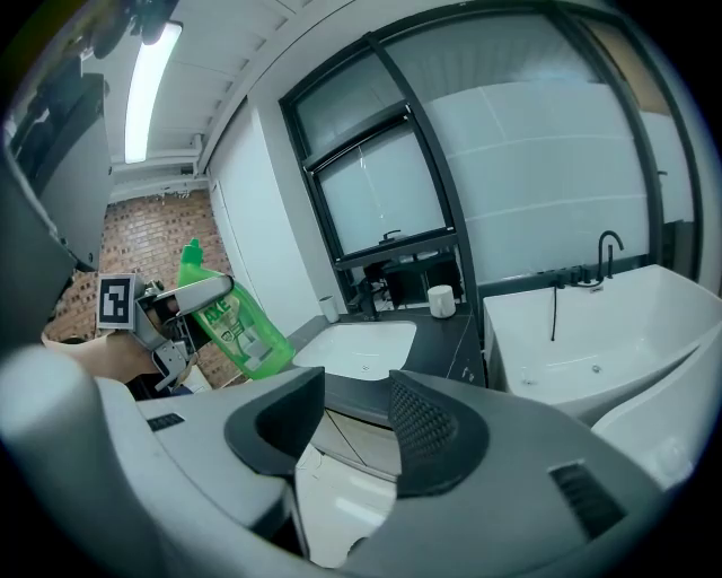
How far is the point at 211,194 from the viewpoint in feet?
5.105

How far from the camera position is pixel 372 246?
1.225 m

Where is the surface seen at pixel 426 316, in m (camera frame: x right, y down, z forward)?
(0.251, 0.112, 0.588)

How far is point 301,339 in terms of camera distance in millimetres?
745

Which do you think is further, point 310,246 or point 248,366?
point 310,246

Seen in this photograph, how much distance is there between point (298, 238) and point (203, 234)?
4.881 ft

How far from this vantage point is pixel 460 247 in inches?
34.80

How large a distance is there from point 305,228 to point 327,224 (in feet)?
0.645

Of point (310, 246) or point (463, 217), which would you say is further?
point (310, 246)

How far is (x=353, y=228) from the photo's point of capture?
1.246 m

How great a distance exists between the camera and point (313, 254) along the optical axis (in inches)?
47.32

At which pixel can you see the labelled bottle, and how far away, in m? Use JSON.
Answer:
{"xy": [237, 322], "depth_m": 0.201}

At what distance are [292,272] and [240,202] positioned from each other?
880 mm

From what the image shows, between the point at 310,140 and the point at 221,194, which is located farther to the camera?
the point at 221,194

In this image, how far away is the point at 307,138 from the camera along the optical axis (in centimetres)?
116.4

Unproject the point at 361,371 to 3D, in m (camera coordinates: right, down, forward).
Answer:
(0.010, 0.233, 0.432)

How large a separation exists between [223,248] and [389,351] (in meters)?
2.246

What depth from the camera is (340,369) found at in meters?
0.467
